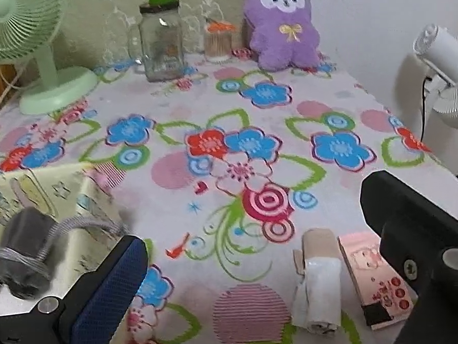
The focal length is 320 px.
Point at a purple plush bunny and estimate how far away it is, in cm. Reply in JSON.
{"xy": [283, 20], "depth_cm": 55.7}
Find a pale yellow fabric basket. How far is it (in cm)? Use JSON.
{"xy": [67, 184], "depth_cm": 19.7}
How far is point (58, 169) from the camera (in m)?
0.193
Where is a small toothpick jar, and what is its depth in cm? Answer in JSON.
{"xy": [219, 41], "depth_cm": 58.7}
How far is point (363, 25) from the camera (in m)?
0.742
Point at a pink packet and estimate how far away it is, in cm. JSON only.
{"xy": [376, 282], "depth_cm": 23.0}
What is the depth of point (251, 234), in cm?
28.0
